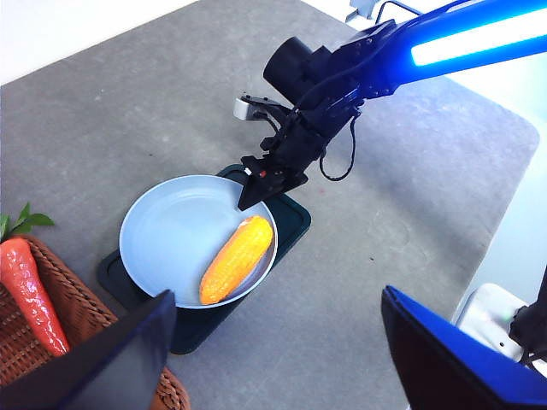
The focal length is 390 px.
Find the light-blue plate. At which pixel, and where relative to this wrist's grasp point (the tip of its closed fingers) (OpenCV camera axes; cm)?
[171, 230], offset (-15.2, 0.5, 41.6)

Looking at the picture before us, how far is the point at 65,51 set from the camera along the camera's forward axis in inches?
28.55

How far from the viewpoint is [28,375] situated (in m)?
0.076

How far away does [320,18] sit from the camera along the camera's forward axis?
3.126 feet

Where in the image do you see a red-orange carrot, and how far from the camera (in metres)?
(30, 290), 0.408 metres

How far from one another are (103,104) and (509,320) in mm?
714

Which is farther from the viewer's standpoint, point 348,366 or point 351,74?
point 348,366

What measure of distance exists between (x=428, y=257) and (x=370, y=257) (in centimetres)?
9.0

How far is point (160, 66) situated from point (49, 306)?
50.6 centimetres

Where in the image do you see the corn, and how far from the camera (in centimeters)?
(238, 258), 48.6 centimeters

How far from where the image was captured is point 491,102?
84.5 cm

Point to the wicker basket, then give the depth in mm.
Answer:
[77,317], 420 mm

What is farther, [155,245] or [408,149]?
[408,149]

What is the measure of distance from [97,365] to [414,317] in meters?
0.074

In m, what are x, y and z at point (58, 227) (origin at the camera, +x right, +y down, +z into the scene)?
(-0.295, 0.030, 0.521)

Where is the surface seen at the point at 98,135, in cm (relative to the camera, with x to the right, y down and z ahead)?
(-29.2, -11.3, 62.8)

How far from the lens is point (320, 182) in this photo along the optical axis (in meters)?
0.637

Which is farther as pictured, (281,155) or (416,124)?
(416,124)

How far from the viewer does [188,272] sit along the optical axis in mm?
505

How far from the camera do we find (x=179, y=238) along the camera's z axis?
533 millimetres

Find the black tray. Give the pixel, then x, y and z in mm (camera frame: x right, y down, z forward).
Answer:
(296, 218), at (24, 19, 583)

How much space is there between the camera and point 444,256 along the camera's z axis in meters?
0.584
